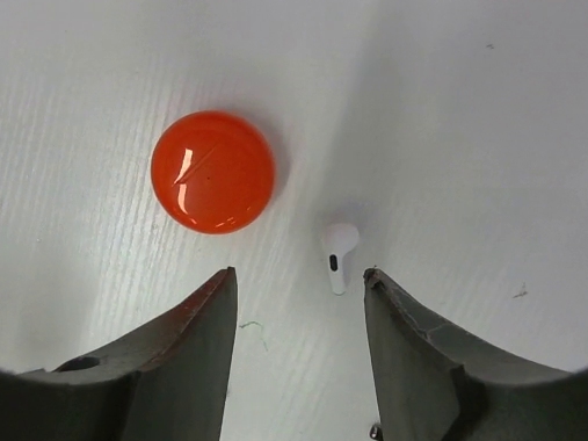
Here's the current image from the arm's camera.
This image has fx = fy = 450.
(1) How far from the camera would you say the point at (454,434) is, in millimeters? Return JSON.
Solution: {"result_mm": 62}
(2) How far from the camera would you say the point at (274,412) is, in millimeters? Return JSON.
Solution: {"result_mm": 221}
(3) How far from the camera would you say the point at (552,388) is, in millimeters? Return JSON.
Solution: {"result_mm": 41}
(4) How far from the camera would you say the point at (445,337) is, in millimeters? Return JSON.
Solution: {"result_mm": 89}
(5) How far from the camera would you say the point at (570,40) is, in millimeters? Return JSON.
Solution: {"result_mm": 175}
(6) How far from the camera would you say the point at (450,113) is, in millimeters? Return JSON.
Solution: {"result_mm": 184}
